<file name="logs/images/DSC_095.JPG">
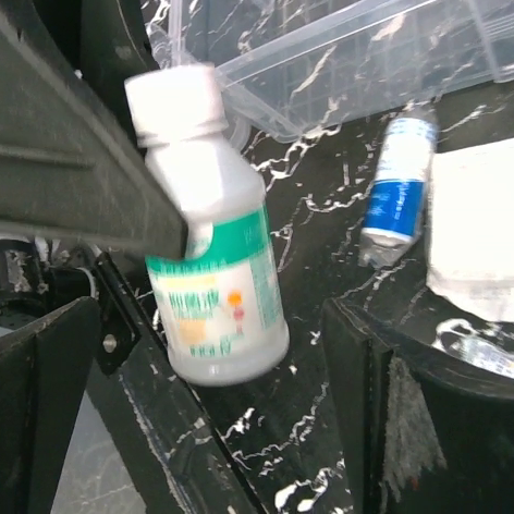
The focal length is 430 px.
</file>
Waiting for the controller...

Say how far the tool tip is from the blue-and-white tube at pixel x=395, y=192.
18.2 centimeters
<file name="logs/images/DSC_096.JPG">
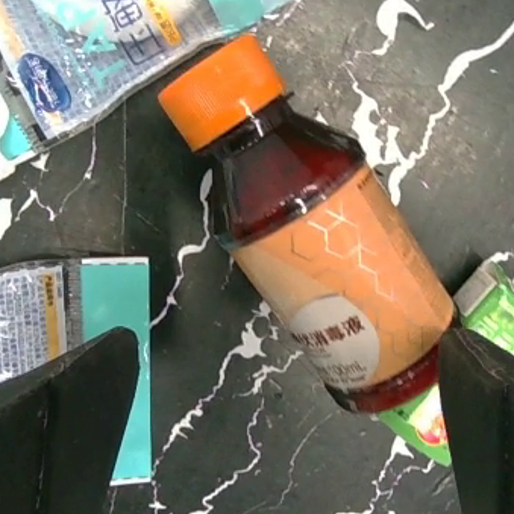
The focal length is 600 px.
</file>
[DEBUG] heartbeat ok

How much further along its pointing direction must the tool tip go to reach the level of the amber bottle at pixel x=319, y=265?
0.9 centimeters
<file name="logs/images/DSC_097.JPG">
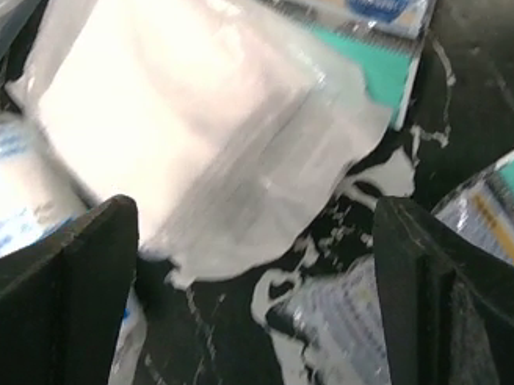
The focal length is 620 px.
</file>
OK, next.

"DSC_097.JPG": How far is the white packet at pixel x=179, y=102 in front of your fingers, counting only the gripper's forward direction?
4.0 centimeters
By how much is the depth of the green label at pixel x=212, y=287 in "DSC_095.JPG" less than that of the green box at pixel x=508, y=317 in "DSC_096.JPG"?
5.1 centimeters
